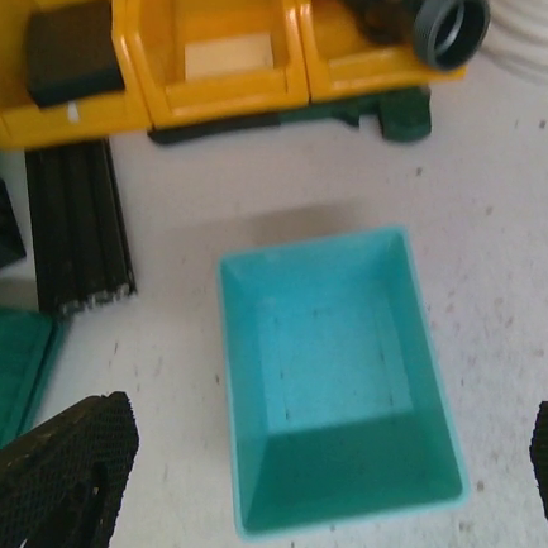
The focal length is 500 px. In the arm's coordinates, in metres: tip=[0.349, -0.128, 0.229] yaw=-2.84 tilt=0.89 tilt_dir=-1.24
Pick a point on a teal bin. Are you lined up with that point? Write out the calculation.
Teal bin: pixel (342, 429)
Going straight down, the gripper lands at: (357, 466)
Error right in the picture ≈ -0.008 m
Error up in the picture ≈ 0.020 m
Picture right, in the arm's axes = (cos(yaw), sin(yaw)) = (cos(-2.84), sin(-2.84)) = (-0.955, -0.297)
Picture up, in the arm's axes = (-sin(yaw), cos(yaw)) = (0.297, -0.955)
Move = error right · picture right + error up · picture up = -0.008 · (-0.955, -0.297) + 0.020 · (0.297, -0.955) = (0.014, -0.017) m
Goal = tip + move = (0.349, -0.128) + (0.014, -0.017) = (0.363, -0.145) m
Length of the move = √(0.014² + (-0.017)²) = 0.022 m
Lined up (within 0.02 m)? 0.022 ≥ 0.02, so no
